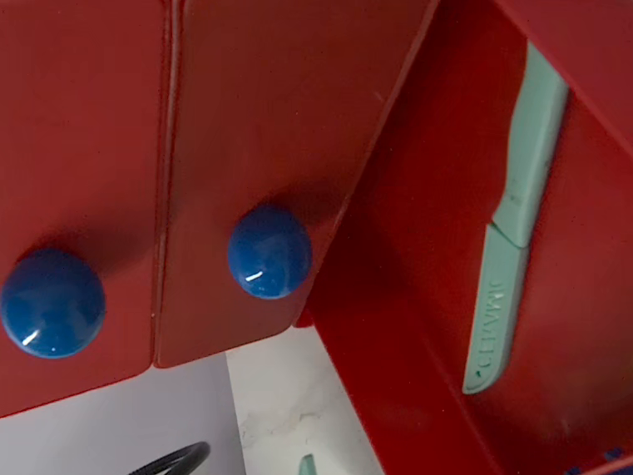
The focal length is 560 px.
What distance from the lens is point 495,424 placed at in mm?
278

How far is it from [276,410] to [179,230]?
42.0 cm

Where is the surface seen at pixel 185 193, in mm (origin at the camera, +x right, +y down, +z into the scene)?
(-42, -12, 177)

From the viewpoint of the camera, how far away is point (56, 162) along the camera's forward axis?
0.146 metres

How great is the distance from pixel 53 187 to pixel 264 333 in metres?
0.147

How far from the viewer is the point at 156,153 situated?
0.518ft

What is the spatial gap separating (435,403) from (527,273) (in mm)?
84

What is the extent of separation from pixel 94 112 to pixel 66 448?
0.649m

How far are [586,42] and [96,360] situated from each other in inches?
7.97

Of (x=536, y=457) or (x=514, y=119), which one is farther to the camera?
(x=536, y=457)

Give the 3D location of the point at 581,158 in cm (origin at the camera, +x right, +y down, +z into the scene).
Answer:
(9.6, -2.6, 21.3)

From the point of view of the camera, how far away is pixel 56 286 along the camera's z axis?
0.532 ft

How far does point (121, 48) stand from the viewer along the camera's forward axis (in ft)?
0.428

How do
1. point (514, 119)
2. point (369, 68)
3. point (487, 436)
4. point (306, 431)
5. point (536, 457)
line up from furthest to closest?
1. point (306, 431)
2. point (487, 436)
3. point (536, 457)
4. point (514, 119)
5. point (369, 68)

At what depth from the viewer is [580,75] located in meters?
0.149

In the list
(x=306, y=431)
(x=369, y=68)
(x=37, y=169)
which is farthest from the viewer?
(x=306, y=431)

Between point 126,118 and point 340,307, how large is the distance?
7.18 inches

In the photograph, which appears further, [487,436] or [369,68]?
[487,436]

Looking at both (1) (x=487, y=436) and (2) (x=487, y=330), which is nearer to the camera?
(2) (x=487, y=330)

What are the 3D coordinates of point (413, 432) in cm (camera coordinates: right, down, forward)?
(4.8, 9.2, 27.5)

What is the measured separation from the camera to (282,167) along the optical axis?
188 millimetres

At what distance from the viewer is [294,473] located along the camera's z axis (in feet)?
1.813

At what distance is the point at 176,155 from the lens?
16.4cm
